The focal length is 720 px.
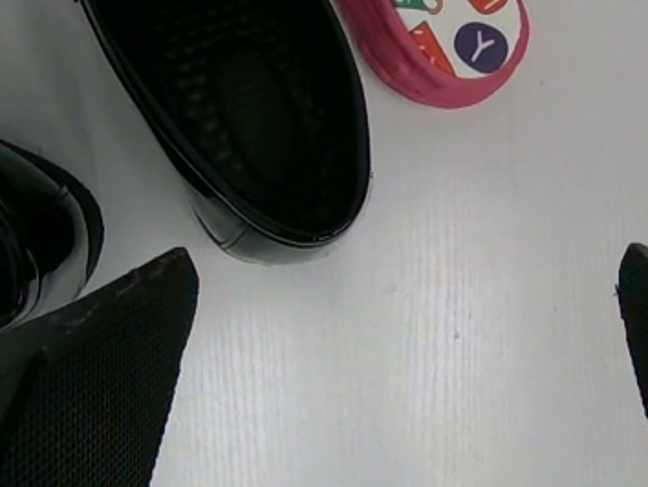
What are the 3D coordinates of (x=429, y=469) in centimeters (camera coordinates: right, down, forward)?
(5.4, 11.4, 37.0)

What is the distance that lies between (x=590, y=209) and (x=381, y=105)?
13.2 cm

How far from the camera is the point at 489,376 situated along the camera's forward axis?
0.375m

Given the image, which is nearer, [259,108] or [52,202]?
[52,202]

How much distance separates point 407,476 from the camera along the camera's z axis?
0.368 metres

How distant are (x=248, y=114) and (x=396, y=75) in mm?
76

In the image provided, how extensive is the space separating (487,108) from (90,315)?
295 millimetres

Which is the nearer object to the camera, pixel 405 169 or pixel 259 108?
pixel 259 108

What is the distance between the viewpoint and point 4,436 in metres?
0.087

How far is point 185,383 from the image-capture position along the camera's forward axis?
34.3cm

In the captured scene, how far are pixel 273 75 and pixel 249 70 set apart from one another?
0.010 metres

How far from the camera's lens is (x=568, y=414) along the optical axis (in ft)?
1.268

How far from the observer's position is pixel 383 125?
0.356 m

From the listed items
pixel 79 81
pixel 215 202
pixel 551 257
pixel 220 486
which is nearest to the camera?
pixel 215 202

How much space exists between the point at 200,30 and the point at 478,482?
26.3cm

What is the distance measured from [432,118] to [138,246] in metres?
0.155

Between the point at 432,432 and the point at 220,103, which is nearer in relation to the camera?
the point at 220,103

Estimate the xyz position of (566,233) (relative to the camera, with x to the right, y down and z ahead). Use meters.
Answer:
(0.133, -0.005, 0.381)

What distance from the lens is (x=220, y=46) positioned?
30.7cm

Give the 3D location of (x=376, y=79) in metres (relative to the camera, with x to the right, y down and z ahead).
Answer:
(0.026, -0.082, 0.354)

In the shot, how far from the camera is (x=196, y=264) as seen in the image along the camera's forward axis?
34.1 centimetres

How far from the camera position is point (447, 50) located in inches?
12.71

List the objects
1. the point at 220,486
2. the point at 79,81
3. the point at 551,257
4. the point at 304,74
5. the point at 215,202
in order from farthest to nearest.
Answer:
1. the point at 551,257
2. the point at 220,486
3. the point at 79,81
4. the point at 304,74
5. the point at 215,202
